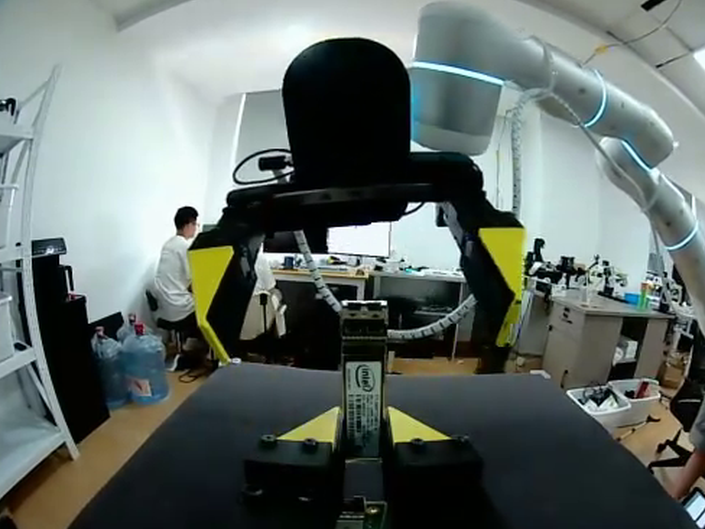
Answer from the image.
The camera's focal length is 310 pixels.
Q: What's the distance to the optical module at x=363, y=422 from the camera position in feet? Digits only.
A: 0.3
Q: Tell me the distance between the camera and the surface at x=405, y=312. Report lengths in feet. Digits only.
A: 7.5
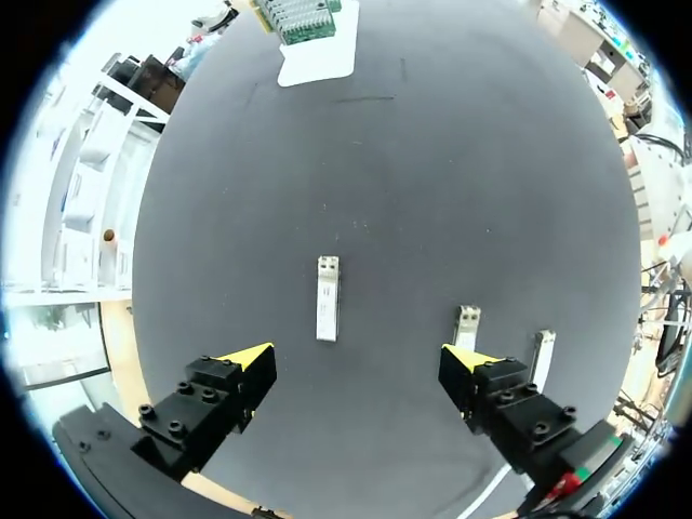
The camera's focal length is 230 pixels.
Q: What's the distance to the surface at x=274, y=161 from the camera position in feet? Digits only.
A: 0.6
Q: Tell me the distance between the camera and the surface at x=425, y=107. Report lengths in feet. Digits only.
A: 0.5
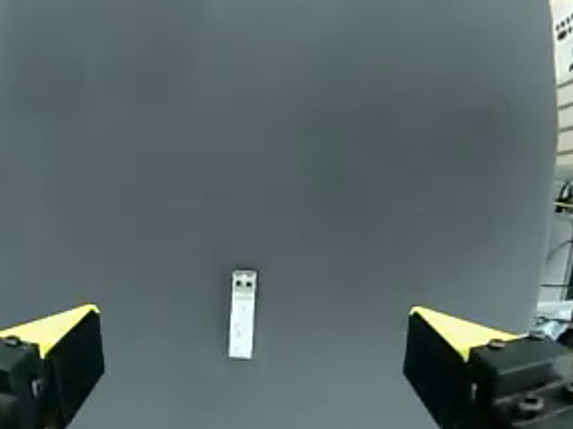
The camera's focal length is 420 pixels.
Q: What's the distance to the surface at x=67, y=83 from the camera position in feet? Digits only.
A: 0.8
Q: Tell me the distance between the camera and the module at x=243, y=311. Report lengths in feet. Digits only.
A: 0.8
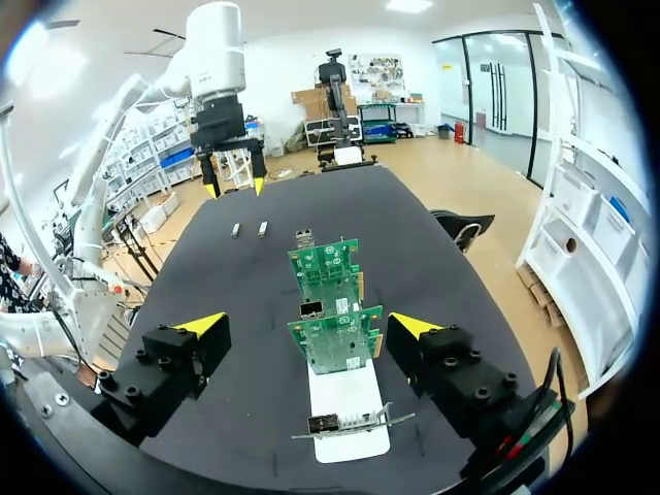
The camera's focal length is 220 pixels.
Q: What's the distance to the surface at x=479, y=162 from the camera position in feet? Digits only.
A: 7.7
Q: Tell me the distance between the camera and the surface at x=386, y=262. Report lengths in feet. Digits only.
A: 1.2
